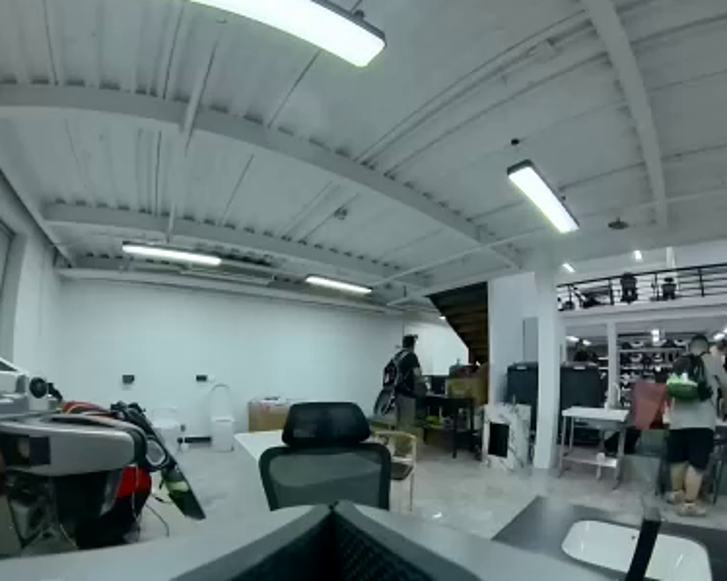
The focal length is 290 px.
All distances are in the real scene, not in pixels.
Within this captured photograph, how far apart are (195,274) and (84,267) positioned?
1.835 m

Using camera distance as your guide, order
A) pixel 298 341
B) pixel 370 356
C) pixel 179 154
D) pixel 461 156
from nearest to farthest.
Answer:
pixel 179 154 → pixel 461 156 → pixel 298 341 → pixel 370 356

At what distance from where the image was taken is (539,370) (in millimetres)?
3486

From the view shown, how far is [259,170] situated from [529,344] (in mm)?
4870

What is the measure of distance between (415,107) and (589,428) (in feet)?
13.023

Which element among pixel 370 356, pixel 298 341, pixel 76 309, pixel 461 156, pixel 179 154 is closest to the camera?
pixel 179 154

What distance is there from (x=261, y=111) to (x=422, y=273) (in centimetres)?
381.1

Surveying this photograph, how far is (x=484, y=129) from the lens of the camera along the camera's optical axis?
2058mm

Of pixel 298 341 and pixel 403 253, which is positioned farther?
pixel 298 341

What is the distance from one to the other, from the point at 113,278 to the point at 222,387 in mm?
2418

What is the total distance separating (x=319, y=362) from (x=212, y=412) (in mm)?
2168

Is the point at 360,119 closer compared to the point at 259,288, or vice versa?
the point at 360,119

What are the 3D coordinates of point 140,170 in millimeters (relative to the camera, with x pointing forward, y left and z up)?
(2271, 1966, 1201)

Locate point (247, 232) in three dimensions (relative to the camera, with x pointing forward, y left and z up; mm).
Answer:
(3645, 1451, 782)

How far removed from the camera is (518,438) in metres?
3.122

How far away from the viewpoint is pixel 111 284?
3.749 meters

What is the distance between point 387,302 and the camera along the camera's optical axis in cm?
587.5

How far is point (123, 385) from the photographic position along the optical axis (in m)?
3.496

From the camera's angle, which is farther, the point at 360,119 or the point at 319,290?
the point at 319,290

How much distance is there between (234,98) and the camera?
176.8 centimetres

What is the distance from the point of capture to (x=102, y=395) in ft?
10.713

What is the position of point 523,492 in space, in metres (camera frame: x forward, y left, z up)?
(2.389, -1.738, -2.002)

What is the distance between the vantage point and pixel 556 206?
2318 mm
